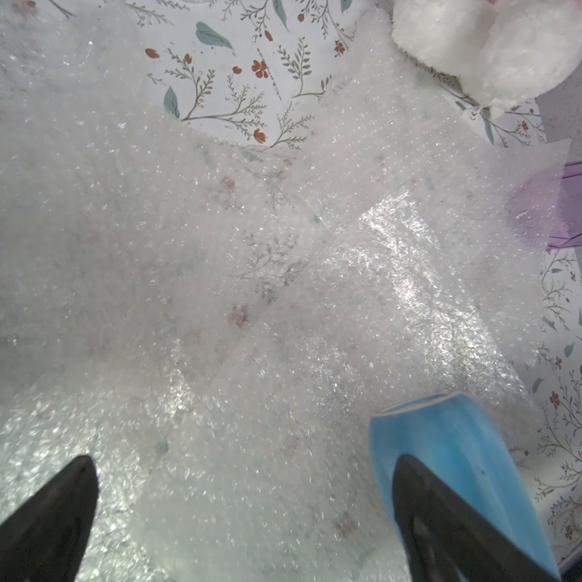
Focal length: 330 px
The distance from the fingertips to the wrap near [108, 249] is 16 cm.
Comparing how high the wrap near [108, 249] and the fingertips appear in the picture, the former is higher.
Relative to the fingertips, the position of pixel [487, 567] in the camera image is lower.
